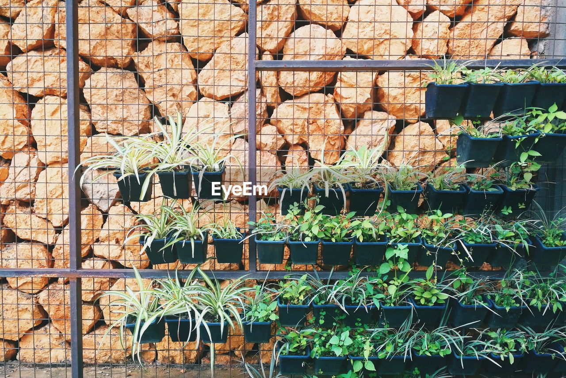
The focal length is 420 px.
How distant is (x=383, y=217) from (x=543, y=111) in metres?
0.94

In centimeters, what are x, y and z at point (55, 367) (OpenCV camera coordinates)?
(-151, 118, 282)

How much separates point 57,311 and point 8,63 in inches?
65.1

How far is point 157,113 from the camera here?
2811 millimetres

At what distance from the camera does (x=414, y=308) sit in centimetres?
213

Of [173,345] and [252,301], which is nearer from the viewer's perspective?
[252,301]

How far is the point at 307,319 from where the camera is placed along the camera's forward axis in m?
2.32

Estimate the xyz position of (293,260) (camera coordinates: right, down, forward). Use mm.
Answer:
(55, 364, 2162)

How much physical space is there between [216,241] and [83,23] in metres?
1.55

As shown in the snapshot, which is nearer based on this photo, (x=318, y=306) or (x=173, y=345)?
(x=318, y=306)

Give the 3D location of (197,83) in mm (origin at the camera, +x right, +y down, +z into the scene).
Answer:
(-544, -671, 2709)

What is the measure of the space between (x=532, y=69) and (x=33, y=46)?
292 centimetres

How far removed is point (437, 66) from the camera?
206 centimetres

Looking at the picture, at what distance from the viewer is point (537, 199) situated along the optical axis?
8.54 feet

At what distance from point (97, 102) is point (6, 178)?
776 mm

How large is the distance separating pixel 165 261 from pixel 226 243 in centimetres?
33

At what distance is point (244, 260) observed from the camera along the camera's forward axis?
279 centimetres

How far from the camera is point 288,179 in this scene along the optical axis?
2.18m

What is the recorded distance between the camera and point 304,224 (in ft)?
6.83

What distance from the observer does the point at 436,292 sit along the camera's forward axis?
2.10 metres

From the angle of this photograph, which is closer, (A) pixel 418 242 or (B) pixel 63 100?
(A) pixel 418 242
